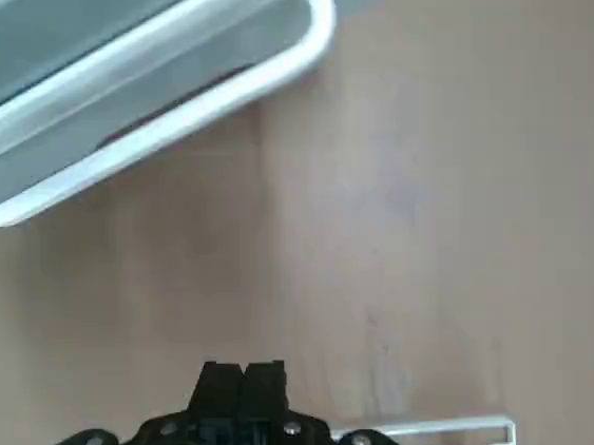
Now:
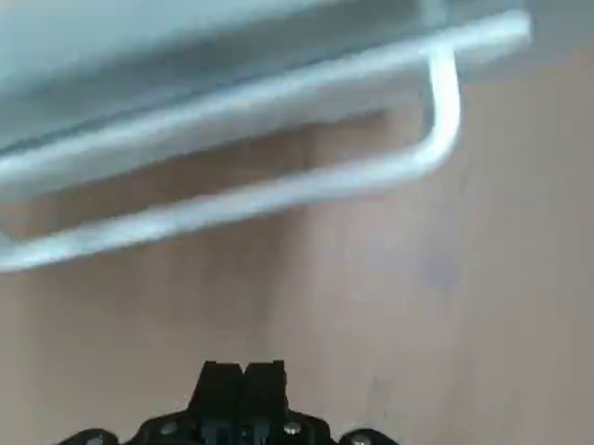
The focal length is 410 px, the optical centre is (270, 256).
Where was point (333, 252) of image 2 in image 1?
[301, 206]
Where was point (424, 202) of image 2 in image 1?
[372, 141]
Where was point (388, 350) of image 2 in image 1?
[373, 286]
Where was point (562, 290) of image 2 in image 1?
[516, 192]
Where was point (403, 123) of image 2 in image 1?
[336, 73]
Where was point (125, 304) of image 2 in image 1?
[120, 302]
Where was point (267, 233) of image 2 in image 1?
[236, 203]
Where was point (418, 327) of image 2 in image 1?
[395, 257]
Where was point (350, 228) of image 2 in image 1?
[311, 180]
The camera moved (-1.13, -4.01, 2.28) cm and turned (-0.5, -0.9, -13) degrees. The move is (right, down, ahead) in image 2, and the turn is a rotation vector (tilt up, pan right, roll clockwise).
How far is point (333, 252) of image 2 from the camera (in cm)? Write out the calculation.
In image 1: (301, 206)
Lens distortion: small
With the camera's turn undone = (301, 206) rotated by (0.5, 0.9, 13) degrees = (318, 211)
Disparity in y = 211 - 252 = -41 px
Pixels from centre = 211 - 256 = -45 px
Depth = (focal length * move down - pixels from centre * move ahead) / disparity = (410 * (-4.01) - (-45) * 2.28) / (-41) = (-1644.1 - (-102.6)) / (-41) = -1541.5 / (-41) = 37.6 cm
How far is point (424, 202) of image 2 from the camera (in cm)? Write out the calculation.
In image 1: (372, 141)
Lens distortion: small
With the camera's turn undone = (372, 141) rotated by (0.5, 0.9, 13) degrees = (403, 163)
Disparity in y = 163 - 202 = -39 px
Pixels from centre = 163 - 256 = -93 px
Depth = (focal length * move down - pixels from centre * move ahead) / disparity = (410 * (-4.01) - (-93) * 2.28) / (-39) = (-1644.1 - (-212.04)) / (-39) = -1432.06 / (-39) = 36.7 cm
